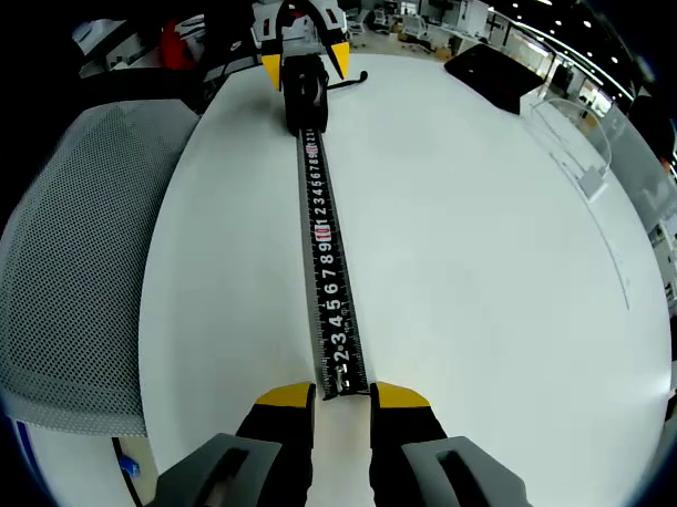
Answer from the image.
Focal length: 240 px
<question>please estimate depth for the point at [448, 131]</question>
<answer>Approximately 22.8 cm</answer>
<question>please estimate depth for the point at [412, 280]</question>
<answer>Approximately 14.8 cm</answer>
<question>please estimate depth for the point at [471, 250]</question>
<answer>Approximately 15.8 cm</answer>
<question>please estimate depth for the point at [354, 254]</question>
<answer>Approximately 15.8 cm</answer>
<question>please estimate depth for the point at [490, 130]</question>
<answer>Approximately 23.9 cm</answer>
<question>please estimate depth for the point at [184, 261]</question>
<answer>Approximately 15.7 cm</answer>
